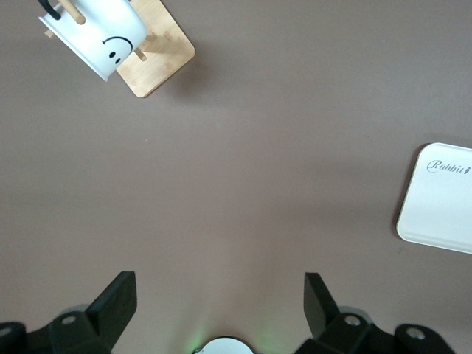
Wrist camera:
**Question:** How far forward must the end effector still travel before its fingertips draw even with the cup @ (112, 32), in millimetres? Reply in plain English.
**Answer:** In the gripper's forward direction, the gap from the tips to the cup @ (112, 32) measures 189 millimetres.

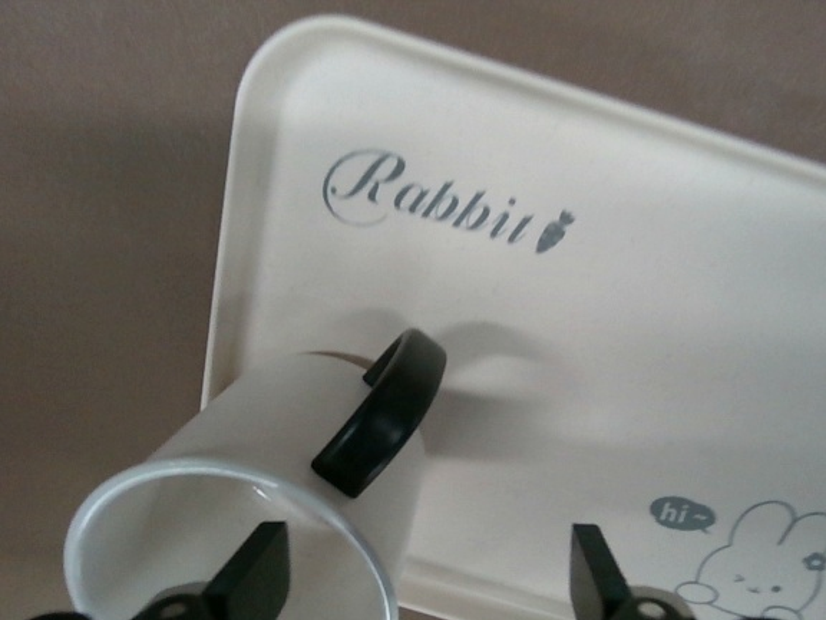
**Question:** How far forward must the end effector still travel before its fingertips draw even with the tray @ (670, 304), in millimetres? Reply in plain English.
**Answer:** In the gripper's forward direction, the gap from the tips to the tray @ (670, 304) measures 41 millimetres.

